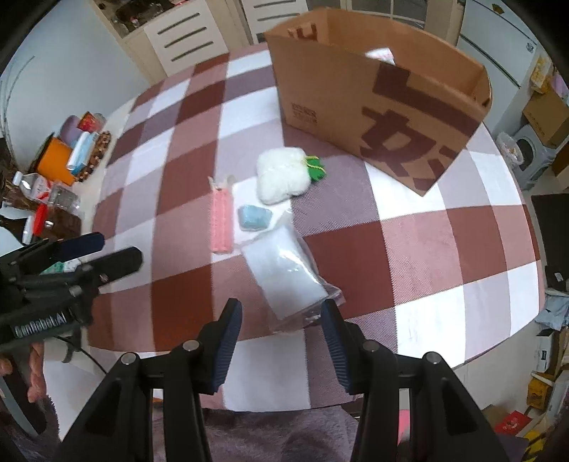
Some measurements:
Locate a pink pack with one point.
(222, 221)
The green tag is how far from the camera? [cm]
about 25.1 cm
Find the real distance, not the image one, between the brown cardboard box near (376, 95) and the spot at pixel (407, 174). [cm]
about 11.1 cm
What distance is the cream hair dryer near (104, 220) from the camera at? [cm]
not in view
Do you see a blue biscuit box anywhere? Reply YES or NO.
NO
